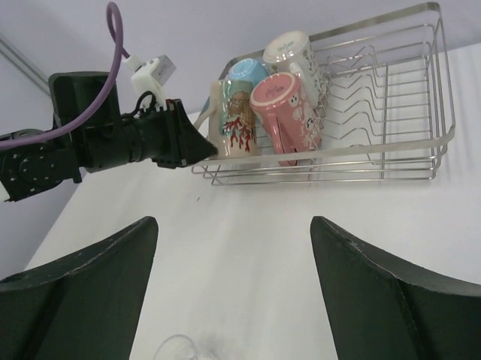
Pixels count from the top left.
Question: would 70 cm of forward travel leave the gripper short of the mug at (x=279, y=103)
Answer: No.

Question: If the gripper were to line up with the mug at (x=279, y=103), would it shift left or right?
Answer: The mug at (x=279, y=103)? right.

